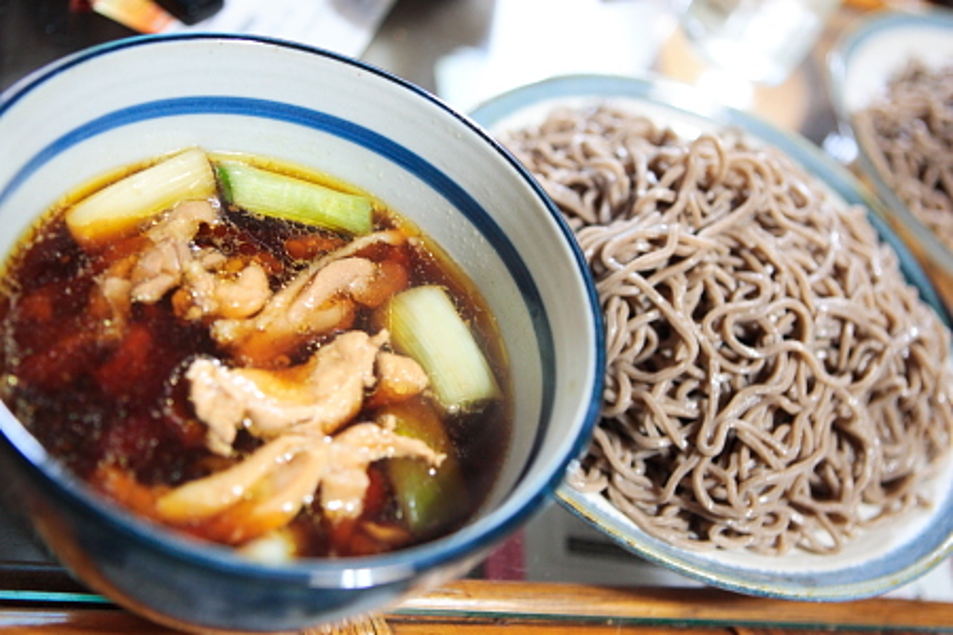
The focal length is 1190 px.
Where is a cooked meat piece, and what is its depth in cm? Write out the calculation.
Location: (289, 481)
Edges: (159, 517), (424, 443)
Span in pixels = sqrt((424 - 159)^2 + (517 - 443)^2) = 275 px
True span ≈ 5.9 cm
Distance = focal length * true span / span in pixels = 1190 * 5.9 / 275 = 25.5 cm
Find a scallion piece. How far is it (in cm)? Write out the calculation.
Location: (293, 200)
Edges: (219, 178), (371, 221)
Span in pixels = sqrt((371 - 219)^2 + (221 - 178)^2) = 158 px
True span ≈ 4.1 cm
Distance = focal length * true span / span in pixels = 1190 * 4.1 / 158 = 30.9 cm
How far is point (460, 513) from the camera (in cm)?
26.5
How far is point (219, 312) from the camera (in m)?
0.281
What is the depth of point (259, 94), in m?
0.297
